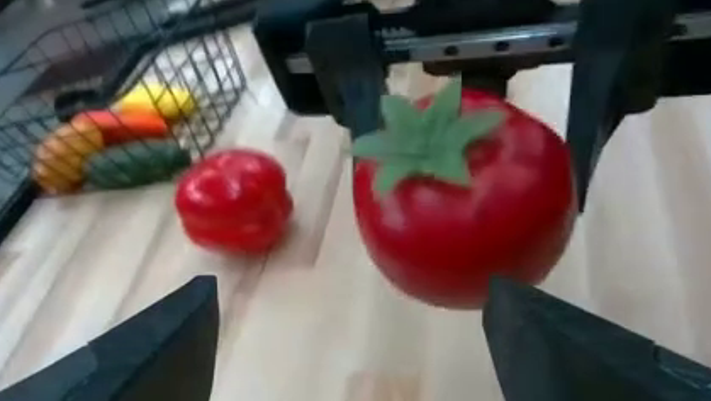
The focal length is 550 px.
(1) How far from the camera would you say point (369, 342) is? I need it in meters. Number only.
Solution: 0.341
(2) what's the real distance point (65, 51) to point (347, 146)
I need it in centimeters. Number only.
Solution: 411.0
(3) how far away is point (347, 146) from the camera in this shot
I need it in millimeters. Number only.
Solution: 485
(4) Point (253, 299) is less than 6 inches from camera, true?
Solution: nope
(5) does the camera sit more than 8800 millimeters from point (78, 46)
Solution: nope
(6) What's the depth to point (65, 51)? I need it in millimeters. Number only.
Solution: 3844
